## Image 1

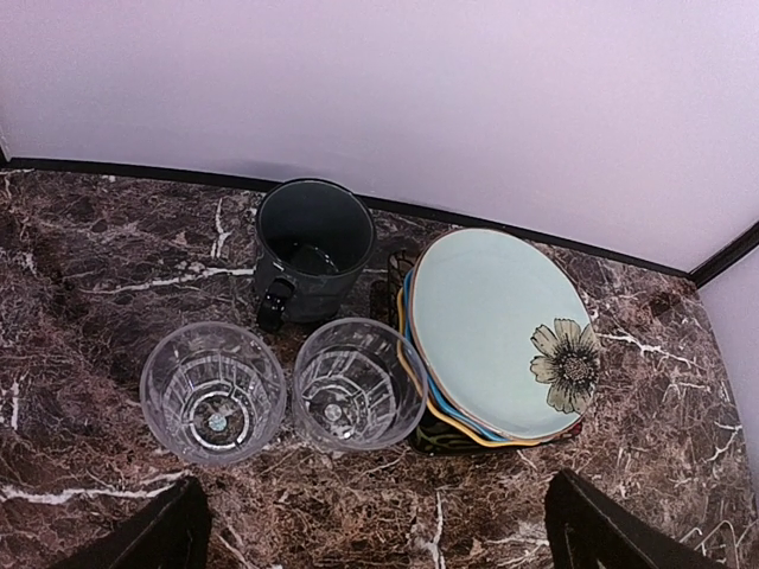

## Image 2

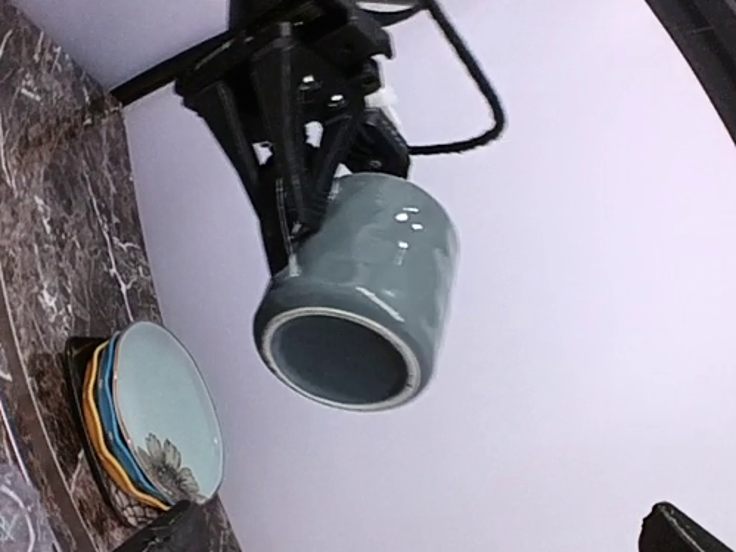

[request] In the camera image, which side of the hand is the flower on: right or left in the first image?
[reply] right
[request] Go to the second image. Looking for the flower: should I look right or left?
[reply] left
